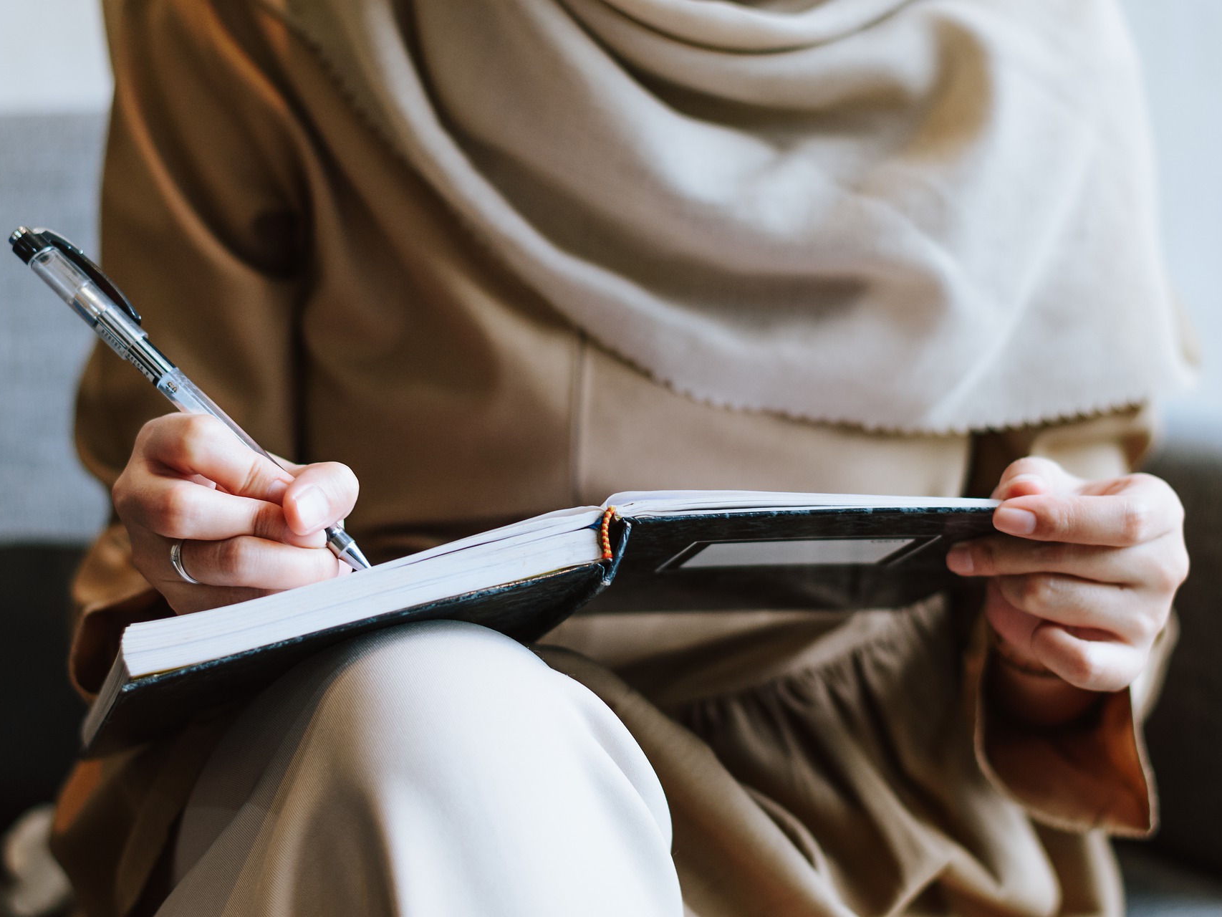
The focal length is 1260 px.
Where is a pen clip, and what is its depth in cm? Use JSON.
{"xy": [92, 272], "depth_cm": 36.6}
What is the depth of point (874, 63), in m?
0.509
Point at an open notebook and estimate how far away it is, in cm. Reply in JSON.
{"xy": [550, 587], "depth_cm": 33.7}
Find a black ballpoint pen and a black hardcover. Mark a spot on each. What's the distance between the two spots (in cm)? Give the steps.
Black ballpoint pen: pixel (136, 339), depth ≈ 37.1 cm
Black hardcover: pixel (601, 590), depth ≈ 37.5 cm
Difference across the image ≈ 15.6 cm
Depth difference = 37.5 - 37.1 = 0.4 cm
Straight-line distance = √(difference across the image² + depth difference²) = √(15.6² + 0.4²) = 15.6 cm
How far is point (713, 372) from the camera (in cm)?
49.2
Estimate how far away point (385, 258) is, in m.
0.505
